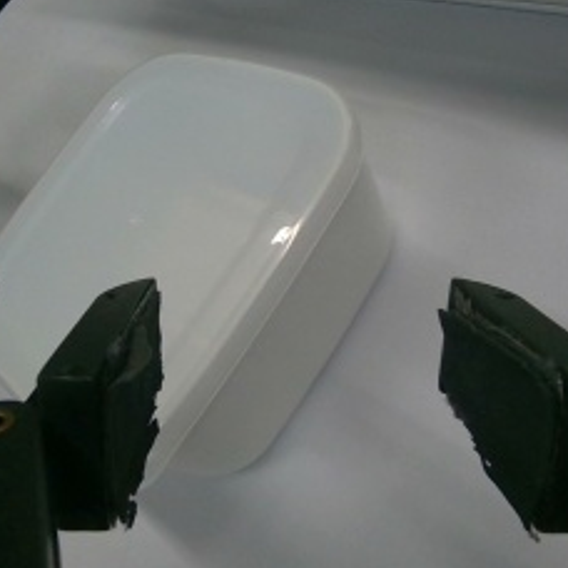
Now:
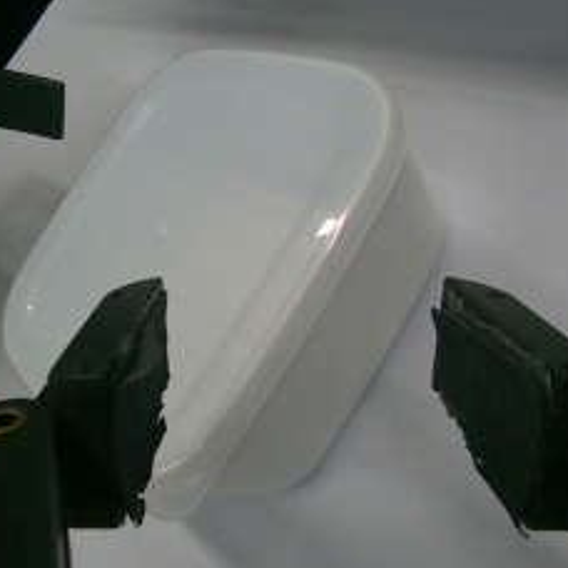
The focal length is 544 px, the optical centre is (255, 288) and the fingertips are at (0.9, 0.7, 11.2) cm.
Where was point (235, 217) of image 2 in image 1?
[201, 215]
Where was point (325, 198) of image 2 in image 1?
[285, 201]
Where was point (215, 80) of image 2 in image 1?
[188, 85]
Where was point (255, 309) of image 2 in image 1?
[217, 301]
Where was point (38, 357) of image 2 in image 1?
[5, 339]
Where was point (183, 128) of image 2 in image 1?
[155, 127]
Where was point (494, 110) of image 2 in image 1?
[441, 129]
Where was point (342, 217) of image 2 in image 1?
[300, 221]
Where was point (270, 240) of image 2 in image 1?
[233, 238]
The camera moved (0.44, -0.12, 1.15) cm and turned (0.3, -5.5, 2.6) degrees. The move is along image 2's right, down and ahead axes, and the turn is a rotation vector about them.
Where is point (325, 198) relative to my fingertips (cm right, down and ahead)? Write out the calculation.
In image 1: (285, 201)
Lens distortion: small
With the camera's turn undone = (285, 201) rotated by (-0.3, 5.5, -2.6) degrees = (334, 201)
Parallax in x = 334 − 325 = 9 px, too small to triangulate
Estimated depth ≈ 12.6 cm
Right of the camera = (x − centre x) × depth ÷ focal length = (325 − 255) × 12.6 ÷ 544 = 1.6 cm
Down from the camera = (y − centre y) × depth ÷ focal length = (198 − 288) × 12.6 ÷ 544 = -2.1 cm
Offset = (right, down, depth) − fingertips = (1.6, -2.1, 12.6) − (0.9, 0.7, 11.2) = (0.7, -2.8, 1.4) cm
If I closed now, would that point be between the fingertips? no
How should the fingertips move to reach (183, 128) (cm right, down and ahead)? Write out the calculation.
In image 1: (155, 127)
Lens distortion: small
With the camera's turn undone = (155, 127) rotated by (-0.3, 5.5, -2.6) degrees = (201, 136)
Parallax in x = 201 − 183 = 18 px
Pixels from centre = 201 − 255 = -54 px
Depth = (focal length × move right − pixels from centre × move ahead) ÷ parallax = (544 × 0.44 − (-54) × 1.15) ÷ 18 = (239.36 − (-62.1)) ÷ 18 = 301.46 ÷ 18 = 16.7 cm
Right of the camera = (x − centre x) × depth ÷ focal length = (183 − 255) × 16.7 ÷ 544 = -2.2 cm
Down from the camera = (y − centre y) × depth ÷ focal length = (128 − 288) × 16.7 ÷ 544 = -4.9 cm
Offset = (right, down, depth) − fingertips = (-2.2, -4.9, 16.7) − (0.9, 0.7, 11.2) = (-3.1, -5.6, 5.5) cm
If I closed now, would that point be between the fingertips? no
